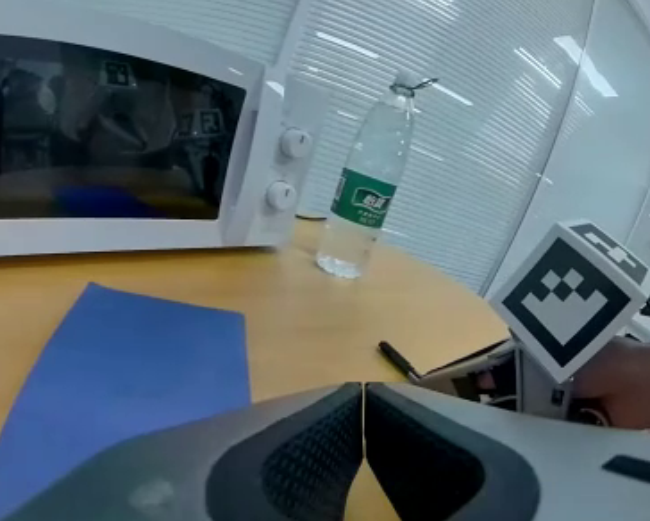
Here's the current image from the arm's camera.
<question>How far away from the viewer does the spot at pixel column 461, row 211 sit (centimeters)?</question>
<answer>Estimated at 93.2 centimetres.</answer>
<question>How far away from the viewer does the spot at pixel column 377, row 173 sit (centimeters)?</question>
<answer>Estimated at 36.4 centimetres.</answer>
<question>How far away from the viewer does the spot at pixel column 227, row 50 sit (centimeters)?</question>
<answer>Estimated at 23.9 centimetres.</answer>
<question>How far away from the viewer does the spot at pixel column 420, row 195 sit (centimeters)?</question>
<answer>Estimated at 89.3 centimetres.</answer>
